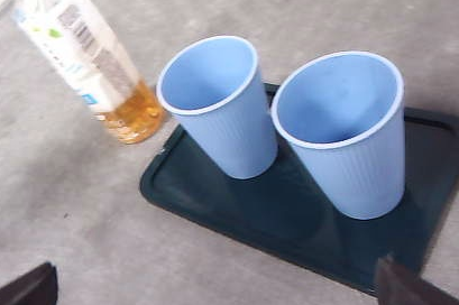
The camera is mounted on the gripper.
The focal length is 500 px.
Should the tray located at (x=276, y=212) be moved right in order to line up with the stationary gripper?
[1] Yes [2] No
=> [2] No
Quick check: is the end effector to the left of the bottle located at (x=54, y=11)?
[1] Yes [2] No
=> [2] No
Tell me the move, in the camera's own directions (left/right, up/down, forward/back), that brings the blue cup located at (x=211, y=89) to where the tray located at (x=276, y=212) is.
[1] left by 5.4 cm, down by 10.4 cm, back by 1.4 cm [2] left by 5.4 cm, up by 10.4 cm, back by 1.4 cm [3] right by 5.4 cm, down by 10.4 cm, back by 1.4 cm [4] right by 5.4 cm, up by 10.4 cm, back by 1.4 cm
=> [3] right by 5.4 cm, down by 10.4 cm, back by 1.4 cm
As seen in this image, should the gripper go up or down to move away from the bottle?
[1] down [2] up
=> [1] down
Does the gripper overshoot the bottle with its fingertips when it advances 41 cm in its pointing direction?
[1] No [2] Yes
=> [2] Yes
